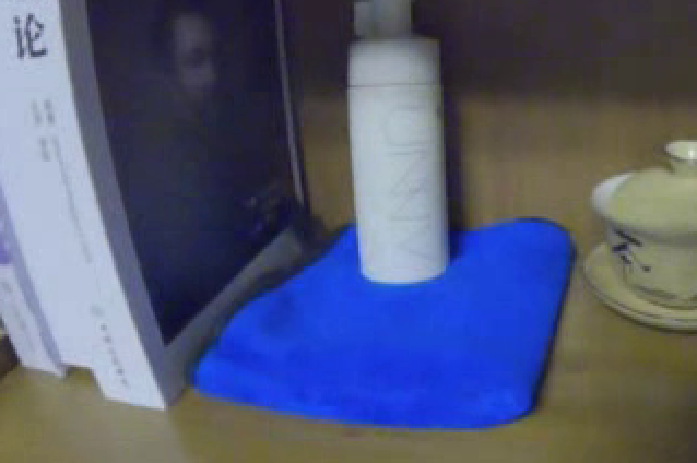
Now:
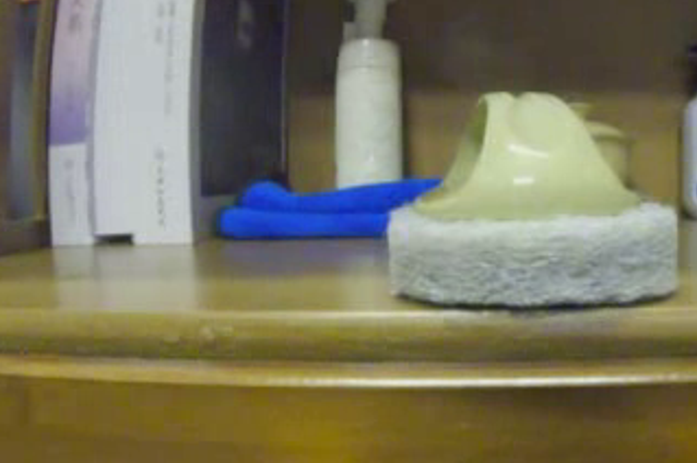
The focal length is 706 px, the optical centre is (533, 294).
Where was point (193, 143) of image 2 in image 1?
[132, 288]
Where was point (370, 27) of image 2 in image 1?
[392, 14]
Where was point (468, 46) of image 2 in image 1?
[543, 35]
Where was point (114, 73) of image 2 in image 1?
[12, 190]
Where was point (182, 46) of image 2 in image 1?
[77, 165]
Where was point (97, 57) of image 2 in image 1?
out of view
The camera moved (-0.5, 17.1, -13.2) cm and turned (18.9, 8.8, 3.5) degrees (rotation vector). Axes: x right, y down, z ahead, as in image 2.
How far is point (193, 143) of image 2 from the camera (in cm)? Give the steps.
Match in image 1: (132, 288)
Lens distortion: too large to triangulate
Depth ≈ 32.9 cm
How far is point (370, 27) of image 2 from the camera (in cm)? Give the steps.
Match in image 1: (392, 14)
Lens distortion: too large to triangulate
Depth ≈ 44.0 cm
